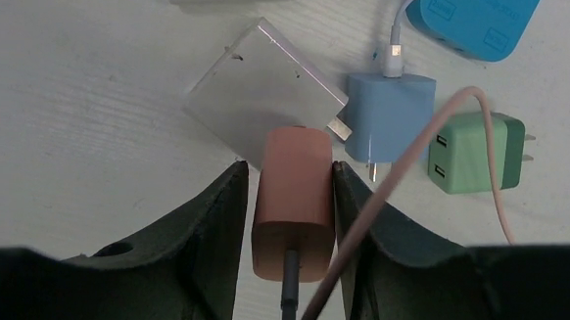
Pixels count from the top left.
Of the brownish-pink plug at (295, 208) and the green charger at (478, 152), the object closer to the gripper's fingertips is the brownish-pink plug.
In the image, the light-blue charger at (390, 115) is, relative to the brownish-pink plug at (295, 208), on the right.
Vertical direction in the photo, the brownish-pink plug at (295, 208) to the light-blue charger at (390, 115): up.
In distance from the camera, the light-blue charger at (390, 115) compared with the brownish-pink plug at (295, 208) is farther.
